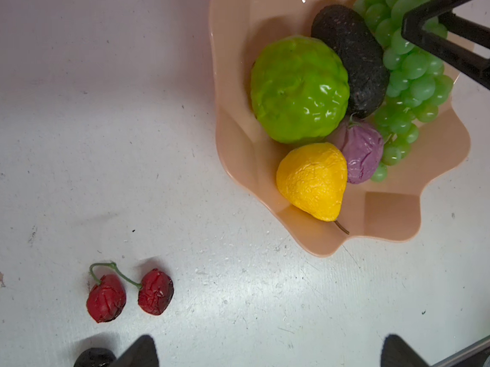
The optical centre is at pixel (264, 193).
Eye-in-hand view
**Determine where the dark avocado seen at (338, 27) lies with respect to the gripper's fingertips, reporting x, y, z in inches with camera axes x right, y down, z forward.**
(2.3, -6.9, 5.4)

